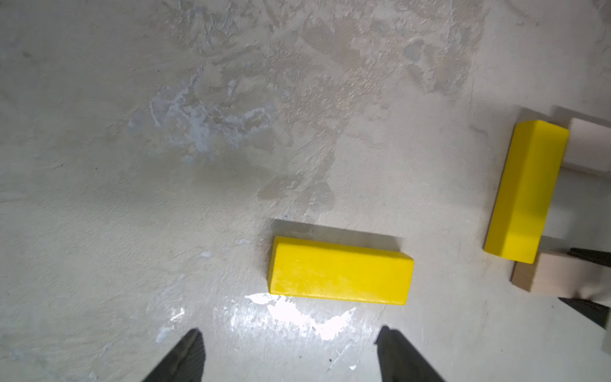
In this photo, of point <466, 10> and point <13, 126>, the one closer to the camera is point <13, 126>.
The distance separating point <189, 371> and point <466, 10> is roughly 9.4 in.
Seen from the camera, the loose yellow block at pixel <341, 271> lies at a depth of 6.2 in.
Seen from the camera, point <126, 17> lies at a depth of 5.3 in.
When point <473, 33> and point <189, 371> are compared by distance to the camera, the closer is point <189, 371>.
